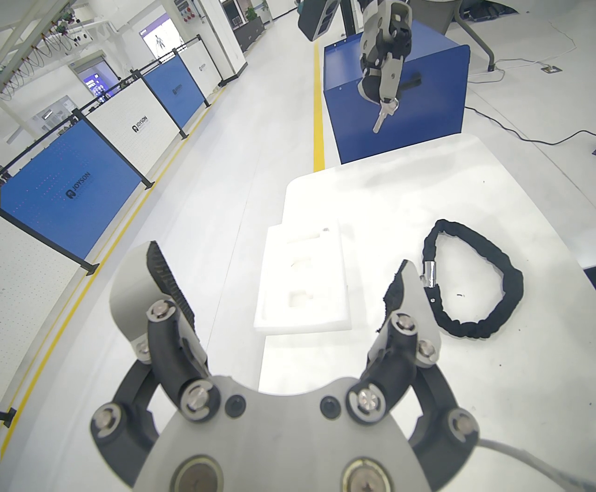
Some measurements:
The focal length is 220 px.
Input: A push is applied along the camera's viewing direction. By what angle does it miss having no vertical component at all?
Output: 46°
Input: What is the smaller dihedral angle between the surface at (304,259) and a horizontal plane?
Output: 0°
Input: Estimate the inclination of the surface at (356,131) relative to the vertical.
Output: 3°
